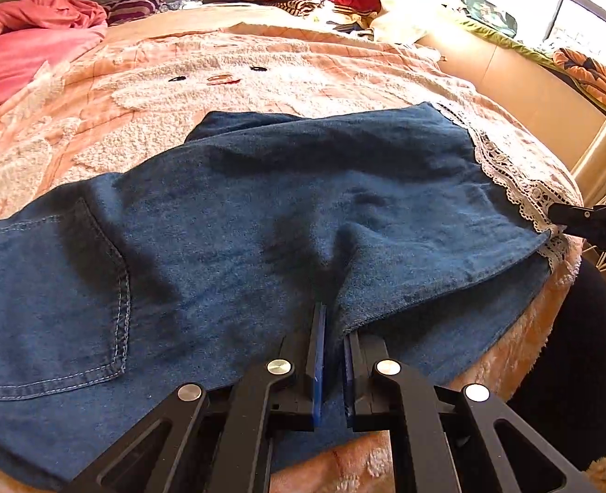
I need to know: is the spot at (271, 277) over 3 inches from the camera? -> yes
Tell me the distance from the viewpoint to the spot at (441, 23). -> 50.6 inches
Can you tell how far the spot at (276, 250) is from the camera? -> 5.6 inches
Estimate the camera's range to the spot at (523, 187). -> 7.9 inches
